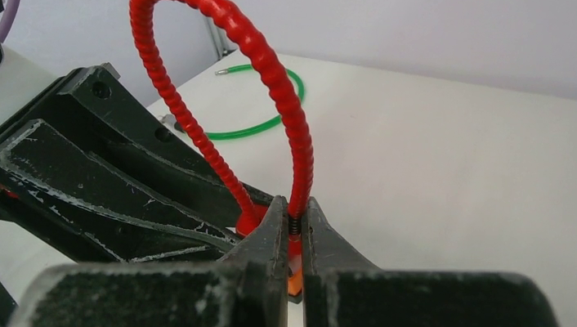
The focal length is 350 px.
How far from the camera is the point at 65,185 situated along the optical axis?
136 millimetres

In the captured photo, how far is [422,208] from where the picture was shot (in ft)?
1.466

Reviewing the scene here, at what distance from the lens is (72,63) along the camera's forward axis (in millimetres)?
721

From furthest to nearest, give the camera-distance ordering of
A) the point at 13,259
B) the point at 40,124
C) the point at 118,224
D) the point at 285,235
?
the point at 13,259, the point at 118,224, the point at 40,124, the point at 285,235

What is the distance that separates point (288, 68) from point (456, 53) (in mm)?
362

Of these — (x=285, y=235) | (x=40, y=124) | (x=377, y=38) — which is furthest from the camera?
(x=377, y=38)

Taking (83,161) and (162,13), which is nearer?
(83,161)

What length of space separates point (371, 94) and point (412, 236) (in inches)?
13.28

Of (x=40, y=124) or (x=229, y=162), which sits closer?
(x=40, y=124)

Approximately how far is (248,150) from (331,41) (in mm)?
352

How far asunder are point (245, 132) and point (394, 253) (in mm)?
351

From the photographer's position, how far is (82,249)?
164 mm

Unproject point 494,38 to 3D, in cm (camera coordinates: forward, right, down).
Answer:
(58.7, 35.1, -21.3)

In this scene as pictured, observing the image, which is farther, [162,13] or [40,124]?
[162,13]

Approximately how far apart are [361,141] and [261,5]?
47.4 cm

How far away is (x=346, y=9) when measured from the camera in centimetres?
71.7

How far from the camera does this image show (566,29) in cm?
51.9

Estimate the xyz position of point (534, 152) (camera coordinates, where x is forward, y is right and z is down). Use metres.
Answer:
(0.483, 0.346, -0.016)

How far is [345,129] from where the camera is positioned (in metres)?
0.602

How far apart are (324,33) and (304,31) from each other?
54mm

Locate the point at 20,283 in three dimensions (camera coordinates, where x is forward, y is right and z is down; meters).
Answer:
(0.474, -0.358, 0.160)

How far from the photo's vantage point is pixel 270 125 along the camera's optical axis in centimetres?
65.0

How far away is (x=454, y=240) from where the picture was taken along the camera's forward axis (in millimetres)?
403
